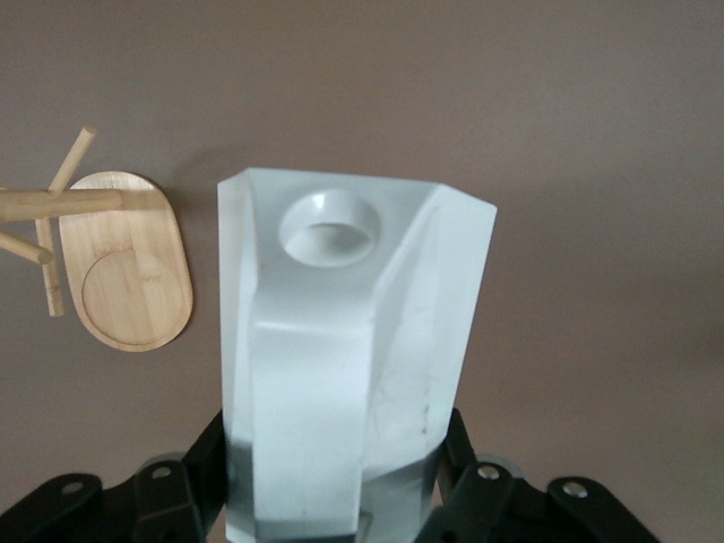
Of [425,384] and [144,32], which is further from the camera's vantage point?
[144,32]

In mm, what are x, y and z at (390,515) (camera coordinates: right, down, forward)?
(7, 69, 126)

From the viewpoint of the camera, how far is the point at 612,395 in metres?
0.641

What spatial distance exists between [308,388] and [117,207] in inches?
19.90

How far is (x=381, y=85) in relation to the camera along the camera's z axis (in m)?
0.522

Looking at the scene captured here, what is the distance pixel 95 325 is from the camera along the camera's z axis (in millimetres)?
533

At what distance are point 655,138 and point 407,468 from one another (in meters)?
0.624

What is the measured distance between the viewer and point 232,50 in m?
0.497

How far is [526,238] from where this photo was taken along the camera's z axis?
1.900 feet

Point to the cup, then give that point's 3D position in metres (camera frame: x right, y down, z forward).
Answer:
(351, 341), at (-0.003, 0.013, 0.085)

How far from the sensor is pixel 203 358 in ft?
1.857

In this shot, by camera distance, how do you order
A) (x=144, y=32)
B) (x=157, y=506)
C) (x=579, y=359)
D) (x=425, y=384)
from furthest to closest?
(x=579, y=359) > (x=144, y=32) > (x=425, y=384) > (x=157, y=506)

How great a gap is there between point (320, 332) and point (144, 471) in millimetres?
67

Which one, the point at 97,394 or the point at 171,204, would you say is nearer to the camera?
the point at 171,204

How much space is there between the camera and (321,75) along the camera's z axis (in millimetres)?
512

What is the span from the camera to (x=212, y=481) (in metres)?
0.125

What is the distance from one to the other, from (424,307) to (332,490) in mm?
48

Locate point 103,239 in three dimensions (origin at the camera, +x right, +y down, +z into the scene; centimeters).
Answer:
(-30.9, -4.4, 51.2)

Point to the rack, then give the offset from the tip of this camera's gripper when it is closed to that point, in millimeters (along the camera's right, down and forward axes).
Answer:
[106, 256], offset (-297, -86, 353)
